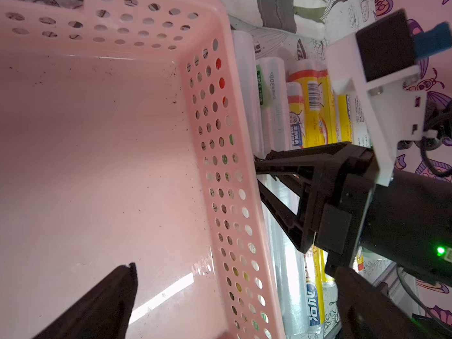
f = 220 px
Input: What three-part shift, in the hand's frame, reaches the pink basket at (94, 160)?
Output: The three-part move needed to put the fingertips on the pink basket is 115 mm to the left, 5 mm up and 94 mm forward.
